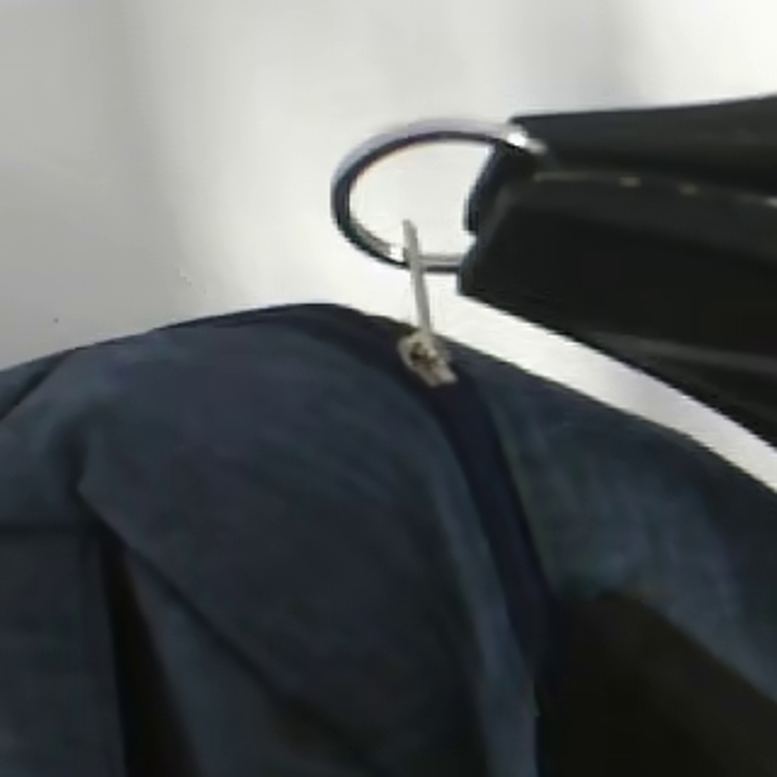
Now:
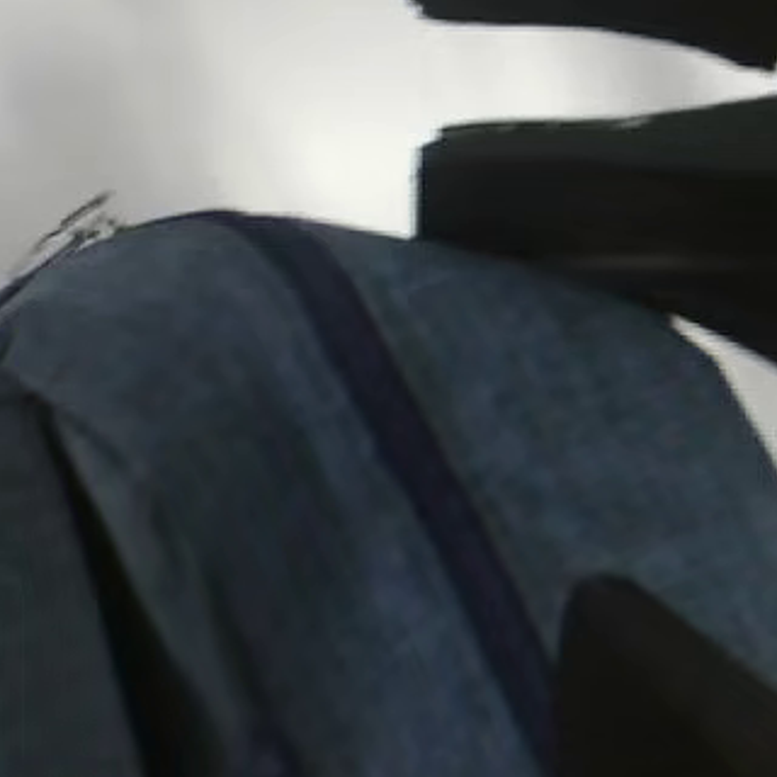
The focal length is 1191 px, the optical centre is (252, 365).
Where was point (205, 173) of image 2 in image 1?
[145, 228]
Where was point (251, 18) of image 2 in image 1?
[220, 69]
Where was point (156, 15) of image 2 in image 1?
[119, 48]
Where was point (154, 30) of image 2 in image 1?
[114, 63]
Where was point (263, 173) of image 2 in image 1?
[208, 238]
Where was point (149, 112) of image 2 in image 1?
[95, 152]
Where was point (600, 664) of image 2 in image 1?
on the gripper
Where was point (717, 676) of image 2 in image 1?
on the gripper
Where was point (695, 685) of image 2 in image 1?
on the gripper
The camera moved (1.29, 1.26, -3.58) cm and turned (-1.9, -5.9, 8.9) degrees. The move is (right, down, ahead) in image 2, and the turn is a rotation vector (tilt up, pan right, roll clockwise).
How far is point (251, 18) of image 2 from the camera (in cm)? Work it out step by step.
In image 1: (220, 69)
Lens distortion: small
Without the rotation = (220, 69) rotated by (1.9, 5.9, -8.9) degrees = (294, 26)
Disparity in x = 294 - 251 = 43 px
Pixels from centre = 294 - 252 = 42 px
Depth = (focal length × move right - pixels from centre × move ahead) / disparity = (1191 × 1.29 - 42 × (-3.58)) / 43 = (1536.39 - (-150.36)) / 43 = 1686.75 / 43 = 39.2 cm
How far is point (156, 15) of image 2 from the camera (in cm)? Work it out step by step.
In image 1: (119, 48)
Lens distortion: small
Without the rotation = (119, 48) rotated by (1.9, 5.9, -8.9) degrees = (191, 23)
Disparity in x = 191 - 156 = 35 px
Pixels from centre = 191 - 252 = -61 px
Depth = (focal length × move right - pixels from centre × move ahead) / disparity = (1191 × 1.29 - (-61) × (-3.58)) / 35 = (1536.39 - 218.38) / 35 = 1318.01 / 35 = 37.7 cm
